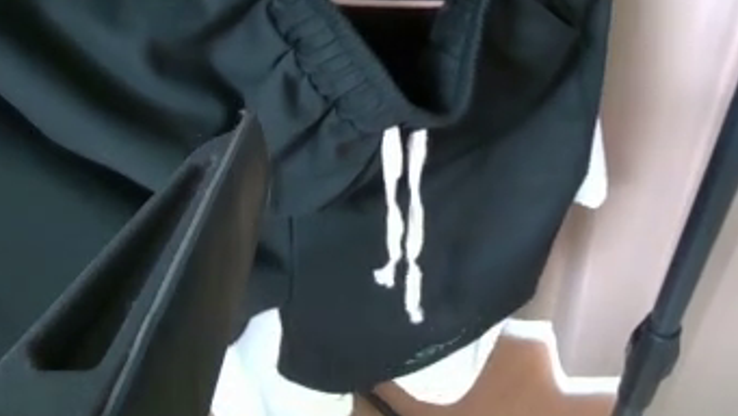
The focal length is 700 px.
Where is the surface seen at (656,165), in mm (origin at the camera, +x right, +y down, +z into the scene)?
(370, -54, 853)

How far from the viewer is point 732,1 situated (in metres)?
0.659

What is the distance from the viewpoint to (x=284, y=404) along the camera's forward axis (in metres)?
0.929

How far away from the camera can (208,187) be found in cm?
13.1

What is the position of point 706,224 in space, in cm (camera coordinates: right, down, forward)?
(16.0, 0.8, 31.1)

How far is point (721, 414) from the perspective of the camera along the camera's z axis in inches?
41.81

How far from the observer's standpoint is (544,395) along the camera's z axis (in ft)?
4.301

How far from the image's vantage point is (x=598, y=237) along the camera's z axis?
1005 mm

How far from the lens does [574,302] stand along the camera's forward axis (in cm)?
113.5

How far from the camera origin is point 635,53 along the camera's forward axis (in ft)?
2.499

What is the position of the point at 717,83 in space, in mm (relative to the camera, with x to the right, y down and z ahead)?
(388, -138, 725)

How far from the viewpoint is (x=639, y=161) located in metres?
0.865
